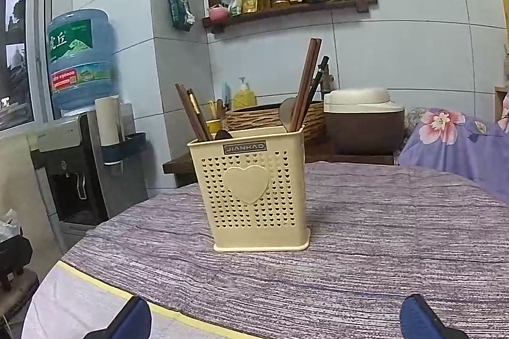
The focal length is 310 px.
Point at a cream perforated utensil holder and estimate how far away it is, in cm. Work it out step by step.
Pixel: (250, 175)
Edge pixels: (201, 193), (304, 187)
Size in pixels = √((304 − 201)² + (193 − 187)²) = 103 px
Physical size ≈ 13.2 cm
Distance = focal length × physical size / size in pixels = 310 × 13.2 / 103 = 39.7 cm
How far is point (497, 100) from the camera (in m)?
1.004
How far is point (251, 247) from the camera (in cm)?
41.9
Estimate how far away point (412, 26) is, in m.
1.027
